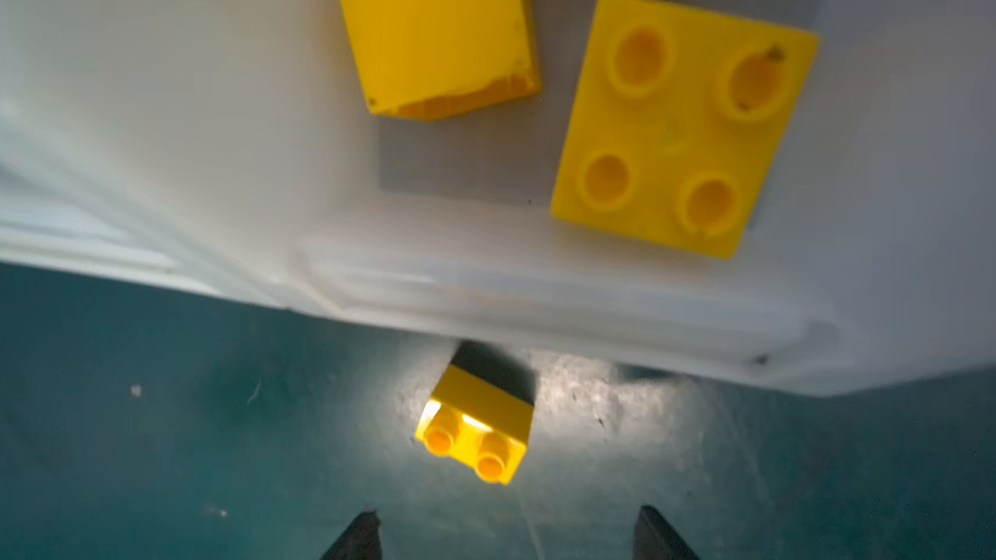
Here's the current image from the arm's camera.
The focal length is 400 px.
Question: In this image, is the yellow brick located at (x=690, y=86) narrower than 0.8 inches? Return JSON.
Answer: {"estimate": false}

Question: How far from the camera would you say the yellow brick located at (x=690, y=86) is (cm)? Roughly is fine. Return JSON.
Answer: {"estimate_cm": 6}

